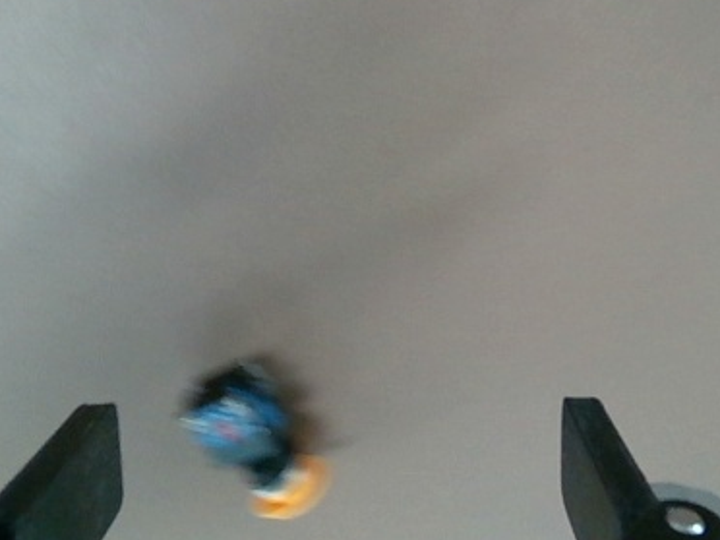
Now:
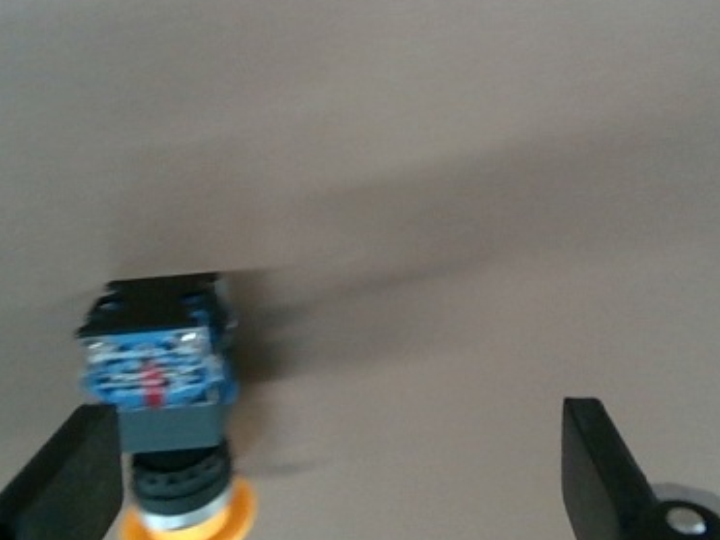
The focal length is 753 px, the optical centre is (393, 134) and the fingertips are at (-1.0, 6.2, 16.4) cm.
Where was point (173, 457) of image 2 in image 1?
[260, 459]
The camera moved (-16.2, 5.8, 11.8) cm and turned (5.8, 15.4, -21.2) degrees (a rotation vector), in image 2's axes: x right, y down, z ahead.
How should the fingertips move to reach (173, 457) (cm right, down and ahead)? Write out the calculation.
Same point in image 1: (260, 459)
Lens distortion: small
Without the rotation = (260, 459) rotated by (-5.8, -15.4, 21.2) degrees = (-122, 473)
Disparity in x = -122 - 173 = -295 px
Pixels from centre = -122 - 393 = -515 px
Depth = (focal length * move right - pixels from centre * move ahead) / disparity = (753 * (-16.2) - (-515) * 11.8) / (-295) = (-12198.6 - (-6077)) / (-295) = -6121.6 / (-295) = 20.8 cm
Right of the camera = (x - centre x) * depth / focal length = (173 - 393) * 20.8 / 753 = -6.1 cm
Down from the camera = (y - centre y) * depth / focal length = (457 - 134) * 20.8 / 753 = 8.9 cm
Offset = (right, down, depth) - fingertips = (-6.1, 8.9, 20.8) - (-1.0, 6.2, 16.4) = (-5.1, 2.7, 4.4) cm
Would the fingertips close on that exact spot? no
